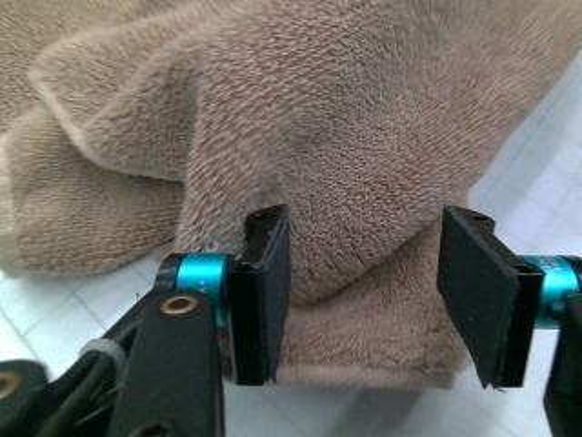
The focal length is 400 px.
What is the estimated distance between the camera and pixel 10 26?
0.610 ft

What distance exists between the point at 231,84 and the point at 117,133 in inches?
1.26

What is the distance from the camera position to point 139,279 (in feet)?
0.48

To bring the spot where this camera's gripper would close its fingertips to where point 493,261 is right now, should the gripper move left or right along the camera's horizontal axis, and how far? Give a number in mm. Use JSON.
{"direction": "right", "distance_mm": 19}

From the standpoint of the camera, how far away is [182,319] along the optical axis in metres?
0.07

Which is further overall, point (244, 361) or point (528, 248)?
point (528, 248)

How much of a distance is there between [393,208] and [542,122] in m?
0.10

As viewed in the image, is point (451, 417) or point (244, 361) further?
point (451, 417)

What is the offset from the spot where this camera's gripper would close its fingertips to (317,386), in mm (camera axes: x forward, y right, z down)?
(5, -12, 43)

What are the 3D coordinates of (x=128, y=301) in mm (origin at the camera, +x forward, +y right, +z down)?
(143, -56, 29)

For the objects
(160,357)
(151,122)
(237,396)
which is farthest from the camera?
(237,396)

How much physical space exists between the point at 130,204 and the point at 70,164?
0.03 metres

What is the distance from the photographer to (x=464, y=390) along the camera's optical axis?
0.12 meters

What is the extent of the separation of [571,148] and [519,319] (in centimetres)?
12.5

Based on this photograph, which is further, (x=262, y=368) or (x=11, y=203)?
(x=11, y=203)

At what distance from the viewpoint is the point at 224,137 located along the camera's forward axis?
3.61 inches

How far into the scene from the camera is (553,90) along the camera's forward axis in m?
0.17

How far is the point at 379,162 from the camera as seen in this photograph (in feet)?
0.36

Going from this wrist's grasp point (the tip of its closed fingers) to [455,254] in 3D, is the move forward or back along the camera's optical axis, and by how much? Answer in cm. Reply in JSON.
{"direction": "back", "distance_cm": 2.3}

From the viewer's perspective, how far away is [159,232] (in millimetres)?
138

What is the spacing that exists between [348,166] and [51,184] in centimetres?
9.9

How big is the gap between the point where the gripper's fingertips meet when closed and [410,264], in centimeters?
1.8

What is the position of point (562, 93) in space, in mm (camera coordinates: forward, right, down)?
(168, 124, -57)

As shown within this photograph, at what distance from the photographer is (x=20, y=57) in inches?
7.14

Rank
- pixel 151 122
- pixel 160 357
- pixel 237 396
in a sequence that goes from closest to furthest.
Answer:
1. pixel 160 357
2. pixel 151 122
3. pixel 237 396

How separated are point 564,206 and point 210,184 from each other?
0.437 feet

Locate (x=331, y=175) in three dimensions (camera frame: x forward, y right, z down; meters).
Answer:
(0.107, 0.011, -0.012)
